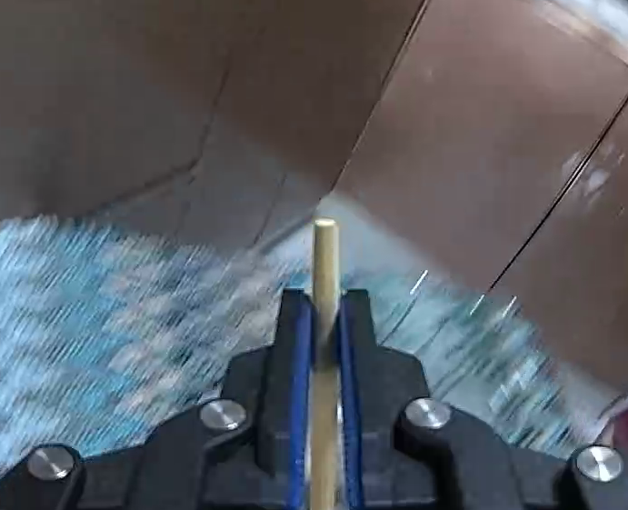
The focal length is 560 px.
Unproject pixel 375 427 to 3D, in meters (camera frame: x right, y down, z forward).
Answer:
(0.009, 0.027, 0.085)

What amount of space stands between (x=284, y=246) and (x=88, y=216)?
0.742 metres

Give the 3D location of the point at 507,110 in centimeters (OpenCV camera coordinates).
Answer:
(39.1, -28.2, 104.6)

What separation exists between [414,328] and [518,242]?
0.692 metres

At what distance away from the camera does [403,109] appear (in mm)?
1164

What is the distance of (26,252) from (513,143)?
937mm

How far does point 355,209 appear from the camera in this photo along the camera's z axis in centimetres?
135.2

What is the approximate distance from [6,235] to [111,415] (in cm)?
19.3

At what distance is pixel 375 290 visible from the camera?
0.586m

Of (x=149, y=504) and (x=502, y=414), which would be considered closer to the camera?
(x=149, y=504)

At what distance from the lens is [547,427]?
53.2 centimetres

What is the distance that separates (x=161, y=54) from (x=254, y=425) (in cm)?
48.2

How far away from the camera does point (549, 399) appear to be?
56.3 cm

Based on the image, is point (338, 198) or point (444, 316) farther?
point (338, 198)

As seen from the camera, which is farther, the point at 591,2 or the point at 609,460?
the point at 591,2

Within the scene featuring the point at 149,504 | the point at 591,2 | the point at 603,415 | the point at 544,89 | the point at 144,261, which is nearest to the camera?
the point at 149,504

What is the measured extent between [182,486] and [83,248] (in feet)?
1.497

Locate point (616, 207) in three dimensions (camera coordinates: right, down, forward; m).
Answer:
(0.614, -0.076, 1.014)

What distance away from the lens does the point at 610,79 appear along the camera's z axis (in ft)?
2.985

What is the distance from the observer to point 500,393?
54.6 centimetres

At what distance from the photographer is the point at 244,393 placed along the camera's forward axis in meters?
0.092

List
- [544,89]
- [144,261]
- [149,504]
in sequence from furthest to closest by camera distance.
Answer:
[544,89]
[144,261]
[149,504]

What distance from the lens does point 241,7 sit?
0.549m
